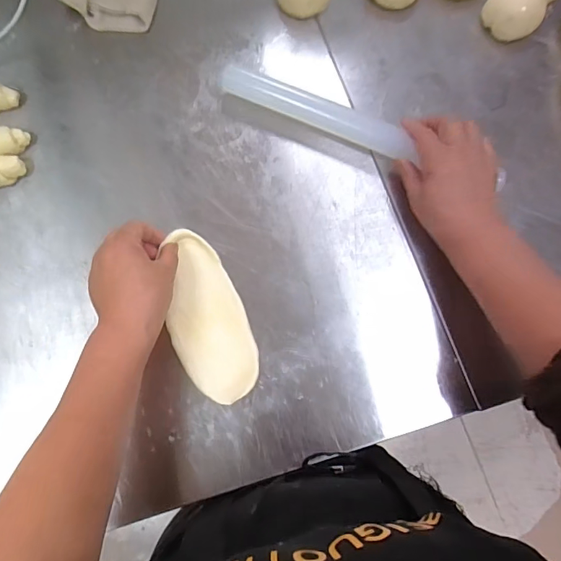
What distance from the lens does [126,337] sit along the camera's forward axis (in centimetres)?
33.6

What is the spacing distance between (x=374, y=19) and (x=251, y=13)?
0.153 meters

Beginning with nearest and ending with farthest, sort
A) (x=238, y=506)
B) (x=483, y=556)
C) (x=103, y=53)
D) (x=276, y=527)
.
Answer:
(x=483, y=556) → (x=276, y=527) → (x=238, y=506) → (x=103, y=53)

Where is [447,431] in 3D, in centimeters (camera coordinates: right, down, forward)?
(47.2, 42.8, 124.9)

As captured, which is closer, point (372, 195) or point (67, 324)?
point (67, 324)

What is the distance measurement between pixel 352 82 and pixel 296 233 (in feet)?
0.685

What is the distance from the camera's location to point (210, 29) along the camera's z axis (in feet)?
1.719

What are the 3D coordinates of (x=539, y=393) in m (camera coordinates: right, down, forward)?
(0.194, 0.084, 0.331)

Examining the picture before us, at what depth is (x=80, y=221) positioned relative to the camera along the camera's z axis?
1.467ft

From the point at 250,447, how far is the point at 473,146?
35.3cm

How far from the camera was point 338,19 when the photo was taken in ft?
1.732

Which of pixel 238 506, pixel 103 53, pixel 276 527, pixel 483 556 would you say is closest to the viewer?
pixel 483 556

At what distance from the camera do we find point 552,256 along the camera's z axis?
0.453 metres

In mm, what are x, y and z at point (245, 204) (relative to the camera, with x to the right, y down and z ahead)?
(-38, -82, 463)

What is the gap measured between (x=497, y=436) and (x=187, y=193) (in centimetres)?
117.0

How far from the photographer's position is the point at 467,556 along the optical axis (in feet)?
0.689

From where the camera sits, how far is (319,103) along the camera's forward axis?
480 mm

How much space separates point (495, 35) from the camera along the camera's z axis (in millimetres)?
518

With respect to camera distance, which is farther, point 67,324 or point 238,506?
point 67,324

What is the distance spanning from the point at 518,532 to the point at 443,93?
3.827 ft

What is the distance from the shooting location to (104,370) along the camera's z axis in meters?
0.318

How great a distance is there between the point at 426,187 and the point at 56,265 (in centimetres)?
37.9

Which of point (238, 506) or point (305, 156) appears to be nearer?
point (238, 506)
